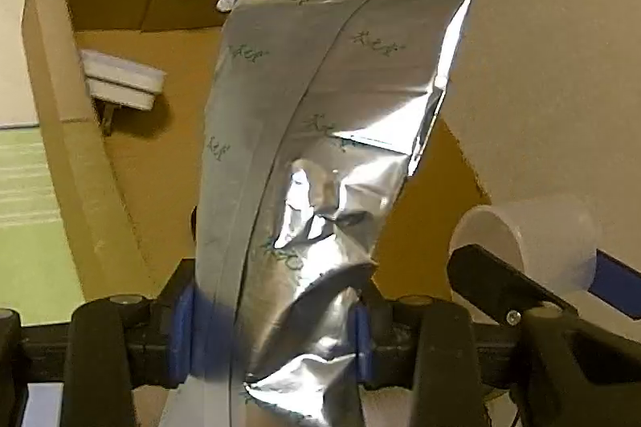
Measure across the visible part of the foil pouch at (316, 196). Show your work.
Physical size ≈ 4.3 cm
Edges: (201, 172), (388, 212)
Apparent size = √((388 - 201)² + (212 - 172)²) = 191 px
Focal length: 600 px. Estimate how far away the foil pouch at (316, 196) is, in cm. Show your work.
Distance = focal length × physical size / apparent size = 600 × 4.3 / 191 = 13.5 cm
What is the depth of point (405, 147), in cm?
12.2
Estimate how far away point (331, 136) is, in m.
0.126
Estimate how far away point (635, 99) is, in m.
0.690
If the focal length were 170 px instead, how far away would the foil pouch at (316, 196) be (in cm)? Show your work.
Distance = focal length × physical size / apparent size = 170 × 4.3 / 191 = 3.8 cm
